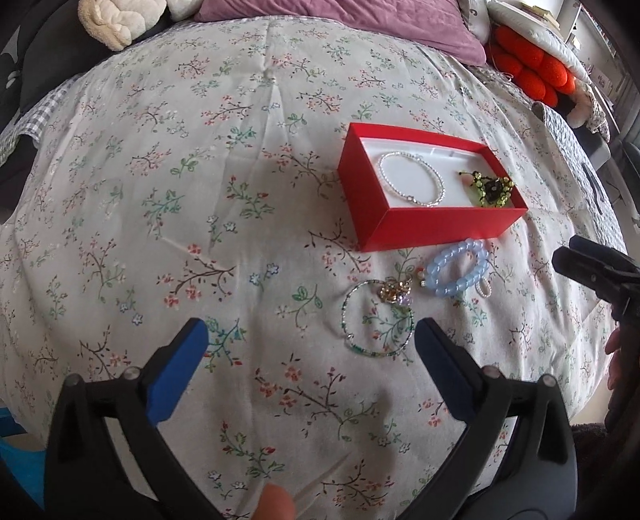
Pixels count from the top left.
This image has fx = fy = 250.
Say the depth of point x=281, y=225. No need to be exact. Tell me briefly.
The depth is 19 cm.
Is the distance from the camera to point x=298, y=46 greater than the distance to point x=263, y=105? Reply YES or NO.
YES
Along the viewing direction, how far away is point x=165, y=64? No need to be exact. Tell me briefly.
Point x=165, y=64 sits about 27 cm away.
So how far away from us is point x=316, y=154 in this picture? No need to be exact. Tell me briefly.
24 cm from the camera.
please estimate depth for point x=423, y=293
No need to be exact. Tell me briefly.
The depth is 19 cm.
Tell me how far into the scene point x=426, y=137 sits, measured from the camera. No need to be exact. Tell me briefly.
The depth is 20 cm.
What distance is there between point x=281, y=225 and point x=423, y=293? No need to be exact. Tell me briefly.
My estimate is 13 cm.
